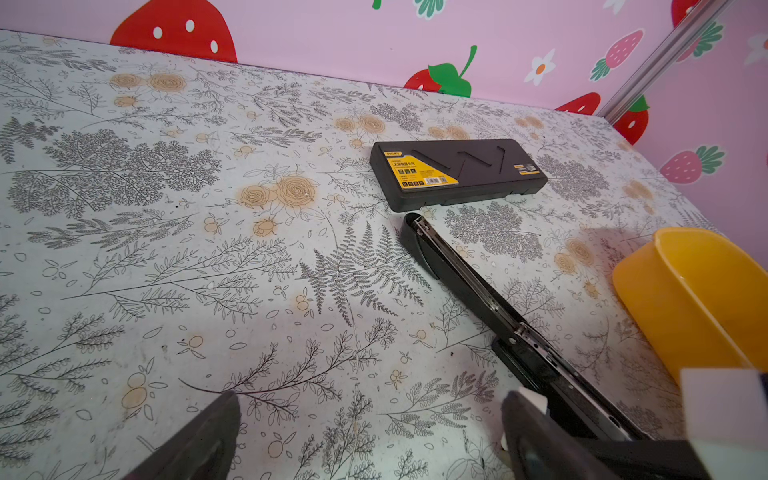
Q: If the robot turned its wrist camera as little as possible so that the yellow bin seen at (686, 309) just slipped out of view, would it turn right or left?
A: left
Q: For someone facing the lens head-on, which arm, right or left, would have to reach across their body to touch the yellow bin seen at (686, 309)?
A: right
